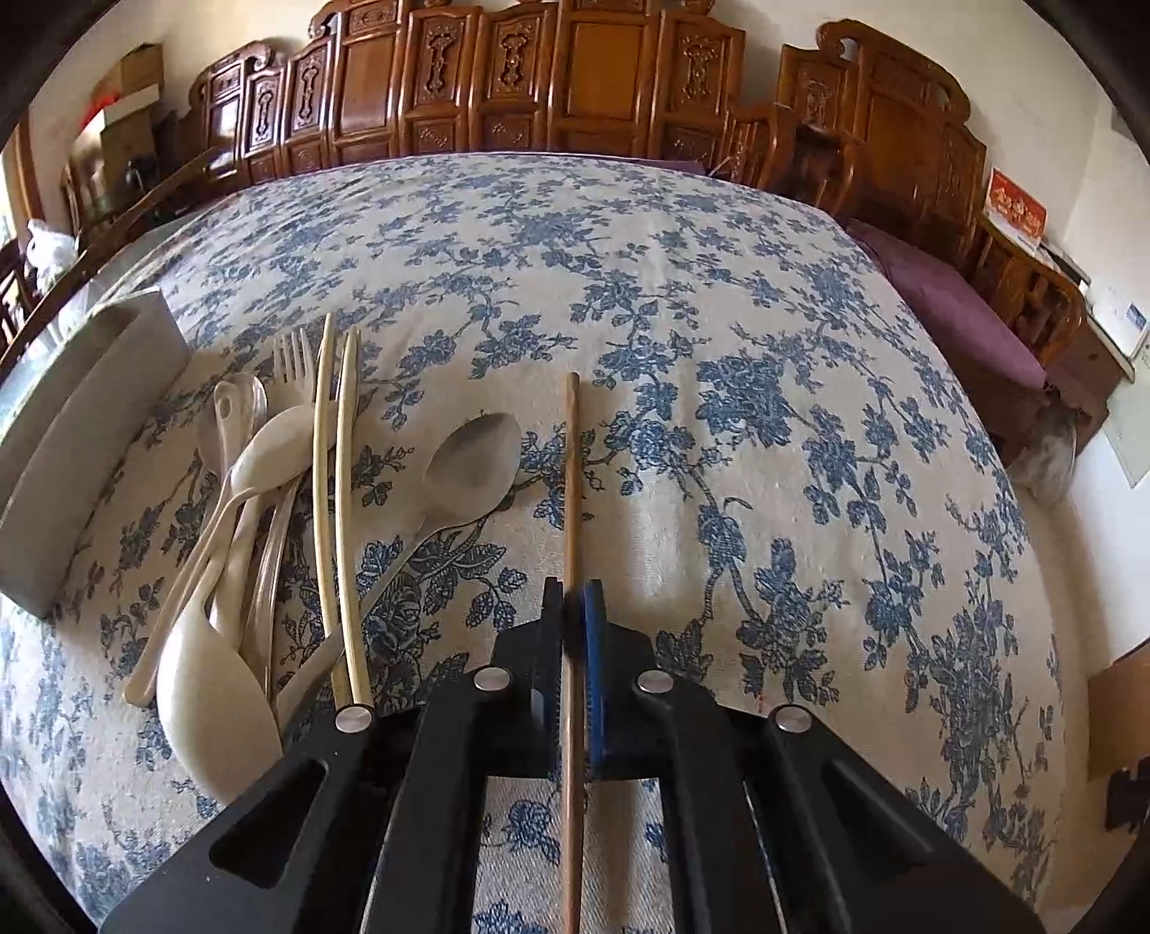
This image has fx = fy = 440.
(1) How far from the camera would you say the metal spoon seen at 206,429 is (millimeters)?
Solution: 165 mm
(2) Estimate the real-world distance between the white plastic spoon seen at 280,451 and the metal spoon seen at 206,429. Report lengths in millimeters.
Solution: 83 mm
